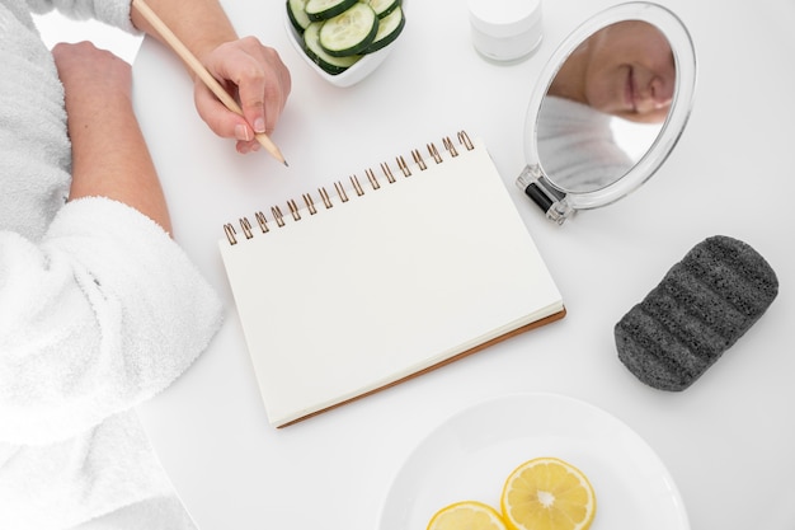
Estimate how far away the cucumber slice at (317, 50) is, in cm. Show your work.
Edge pixels: (305, 29), (349, 68)
Actual size ≈ 6.0 cm
Size in pixels = √((349 - 305)² + (68 - 29)²) = 59 px
Focal length ≈ 770 px
Distance from the camera = focal length × actual size / size in pixels = 770 × 6.0 / 59 = 78.3 cm
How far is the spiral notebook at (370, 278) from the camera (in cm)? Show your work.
Edge pixels: (241, 331), (523, 220)
Actual size ≈ 28.3 cm
Size in pixels = √((523 - 241)² + (331 - 220)²) = 303 px
Distance from the camera = focal length × actual size / size in pixels = 770 × 28.3 / 303 = 71.9 cm
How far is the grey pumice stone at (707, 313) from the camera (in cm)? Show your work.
Edge pixels: (756, 250), (633, 375)
Actual size ≈ 14.7 cm
Size in pixels = √((756 - 633)² + (375 - 250)²) = 175 px
Distance from the camera = focal length × actual size / size in pixels = 770 × 14.7 / 175 = 64.7 cm
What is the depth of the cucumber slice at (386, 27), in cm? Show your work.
Edge pixels: (400, 5), (376, 51)
Actual size ≈ 5.3 cm
Size in pixels = √((400 - 376)² + (51 - 5)²) = 52 px
Distance from the camera = focal length × actual size / size in pixels = 770 × 5.3 / 52 = 78.5 cm
